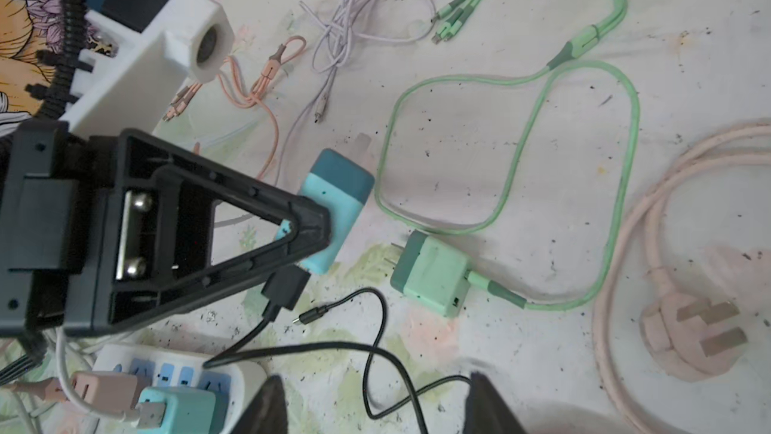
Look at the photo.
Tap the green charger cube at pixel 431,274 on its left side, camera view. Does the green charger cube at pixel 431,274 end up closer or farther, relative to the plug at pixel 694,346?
Closer.
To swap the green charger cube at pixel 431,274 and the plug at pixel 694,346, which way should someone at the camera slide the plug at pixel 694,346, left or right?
Left.
